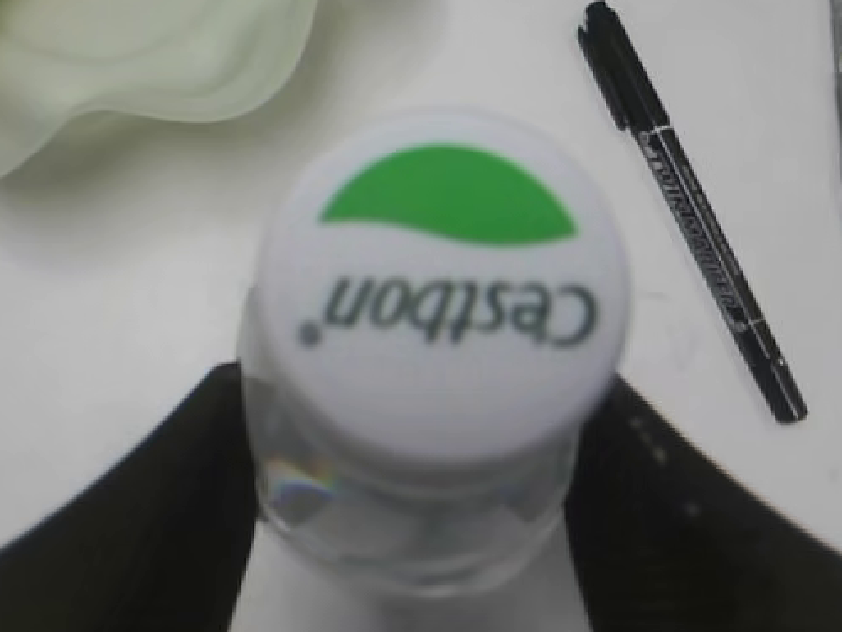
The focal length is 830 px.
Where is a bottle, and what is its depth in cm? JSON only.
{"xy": [431, 342], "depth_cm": 7.7}
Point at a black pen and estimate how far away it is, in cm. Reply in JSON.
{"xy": [625, 86], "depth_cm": 26.2}
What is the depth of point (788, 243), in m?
0.247
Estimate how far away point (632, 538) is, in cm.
9.0
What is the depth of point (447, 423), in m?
0.075
